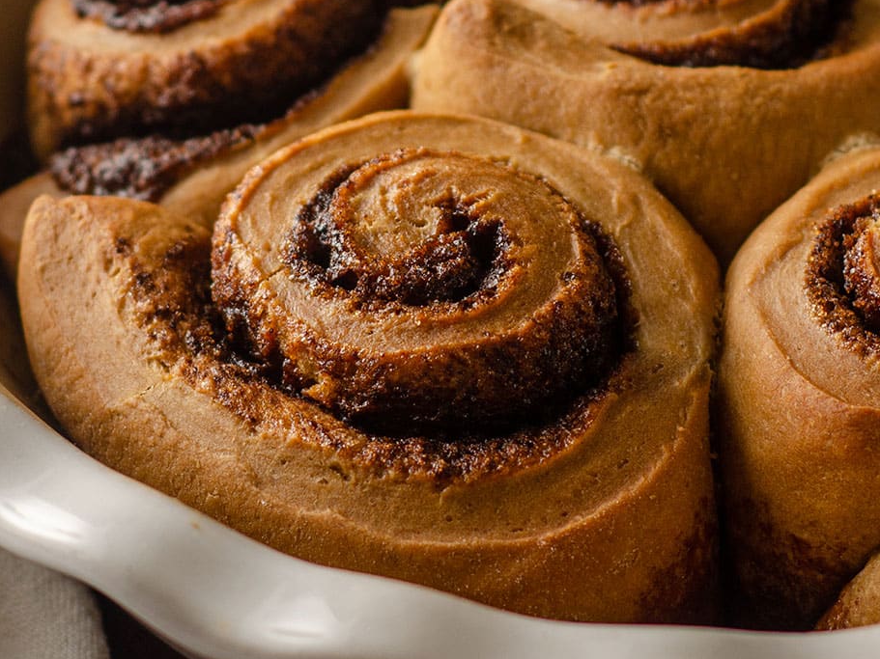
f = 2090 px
Estimate depth: the cinnamon roll seen at (406, 365). -> 10.8 inches
What's the distance from my viewpoint to pixel (219, 462)? -> 10.8 inches
What is the depth value of pixel (491, 285)? -> 11.1 inches
Camera distance of pixel (690, 322)? -> 11.3 inches
Camera-to-pixel (841, 276) range? -> 11.2 inches
Straight-line distance, pixel (219, 462) to pixel (841, 276)? -> 3.5 inches
